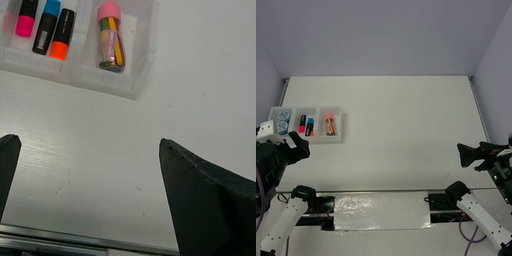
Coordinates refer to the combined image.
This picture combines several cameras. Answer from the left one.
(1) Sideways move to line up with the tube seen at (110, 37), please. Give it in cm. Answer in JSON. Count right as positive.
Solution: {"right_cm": 2.4}
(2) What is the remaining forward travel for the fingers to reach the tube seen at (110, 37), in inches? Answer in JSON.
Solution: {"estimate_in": 11.5}
